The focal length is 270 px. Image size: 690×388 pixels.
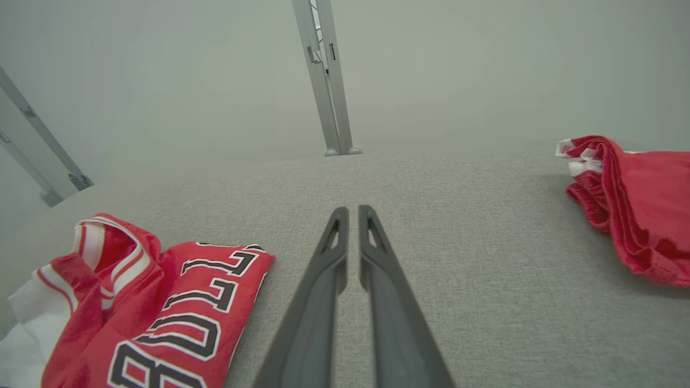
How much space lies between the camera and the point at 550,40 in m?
0.528

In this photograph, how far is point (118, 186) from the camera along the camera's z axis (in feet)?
1.630

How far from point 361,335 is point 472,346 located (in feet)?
0.251

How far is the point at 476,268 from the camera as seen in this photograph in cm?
22.5

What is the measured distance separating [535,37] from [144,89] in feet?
3.213

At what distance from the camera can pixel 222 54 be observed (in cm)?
64.3

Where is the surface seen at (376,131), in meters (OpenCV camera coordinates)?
(0.082, -0.169, 0.707)

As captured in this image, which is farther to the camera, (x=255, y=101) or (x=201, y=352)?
(x=255, y=101)

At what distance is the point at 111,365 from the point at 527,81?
78.1 centimetres

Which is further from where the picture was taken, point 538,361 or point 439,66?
point 439,66

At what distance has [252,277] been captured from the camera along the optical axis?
22.7cm

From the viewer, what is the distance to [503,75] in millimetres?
581

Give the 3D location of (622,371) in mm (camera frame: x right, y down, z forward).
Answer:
(170, 109, 152)

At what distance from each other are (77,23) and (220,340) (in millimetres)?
938

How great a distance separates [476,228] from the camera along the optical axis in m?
0.259

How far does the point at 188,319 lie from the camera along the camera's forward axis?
18.7 cm

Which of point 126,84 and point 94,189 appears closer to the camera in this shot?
point 94,189

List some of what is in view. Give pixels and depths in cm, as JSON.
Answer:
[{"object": "shirt", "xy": [161, 302], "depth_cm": 21.3}]
